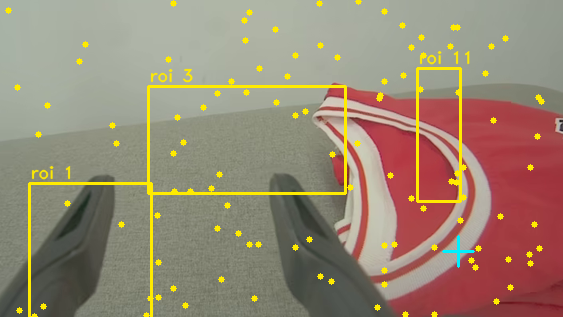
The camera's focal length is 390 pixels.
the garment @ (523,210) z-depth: 21.6 centimetres.
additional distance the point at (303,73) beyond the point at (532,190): 39.7 centimetres.
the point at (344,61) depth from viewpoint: 62.1 centimetres.
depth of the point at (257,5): 56.1 centimetres.
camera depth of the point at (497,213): 21.4 centimetres.
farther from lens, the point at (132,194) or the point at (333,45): The point at (333,45).
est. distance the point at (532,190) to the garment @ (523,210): 1.8 centimetres.
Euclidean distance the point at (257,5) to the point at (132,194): 36.1 centimetres.
